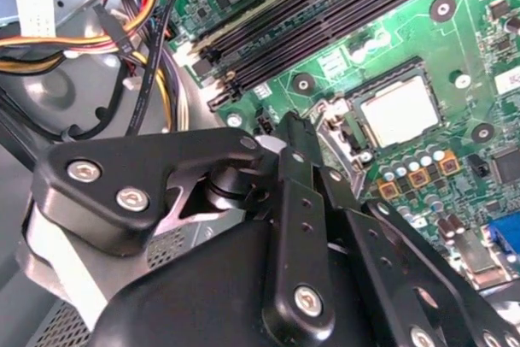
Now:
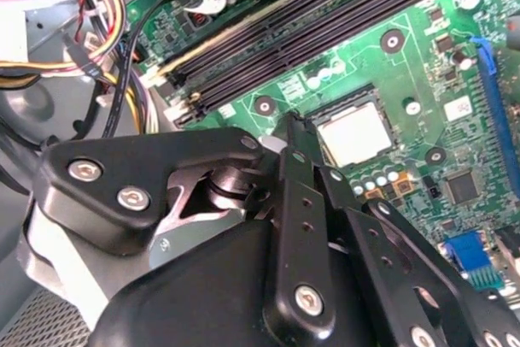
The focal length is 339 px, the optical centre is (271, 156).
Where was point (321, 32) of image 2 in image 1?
[367, 1]
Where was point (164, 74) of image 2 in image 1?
[198, 51]
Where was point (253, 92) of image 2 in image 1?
[291, 70]
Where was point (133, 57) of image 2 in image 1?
[165, 33]
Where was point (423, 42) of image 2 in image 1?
[476, 8]
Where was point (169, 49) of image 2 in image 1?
[201, 25]
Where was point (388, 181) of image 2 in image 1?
[432, 161]
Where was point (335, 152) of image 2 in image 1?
[377, 131]
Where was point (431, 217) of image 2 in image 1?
[475, 198]
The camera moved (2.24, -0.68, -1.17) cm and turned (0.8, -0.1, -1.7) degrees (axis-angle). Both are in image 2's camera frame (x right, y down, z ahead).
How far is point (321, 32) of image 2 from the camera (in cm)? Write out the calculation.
In image 1: (367, 1)
Lens distortion: small
Without the rotation = (367, 1) rotated by (-0.8, 0.1, 1.7) degrees = (372, 10)
Disparity in x = 372 - 321 = 51 px
Pixels from centre = 372 - 271 = 101 px
Depth = (focal length * move right - pixels from centre * move ahead) / disparity = (339 * 2.24 - 101 * (-1.17)) / 51 = (759.36 - (-118.17)) / 51 = 877.53 / 51 = 17.2 cm
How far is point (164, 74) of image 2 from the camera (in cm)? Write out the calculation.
In image 1: (198, 51)
Lens distortion: small
Without the rotation = (198, 51) rotated by (-0.8, 0.1, 1.7) degrees = (202, 54)
Disparity in x = 202 - 164 = 38 px
Pixels from centre = 202 - 271 = -69 px
Depth = (focal length * move right - pixels from centre * move ahead) / disparity = (339 * 2.24 - (-69) * (-1.17)) / 38 = (759.36 - 80.73) / 38 = 678.63 / 38 = 17.9 cm
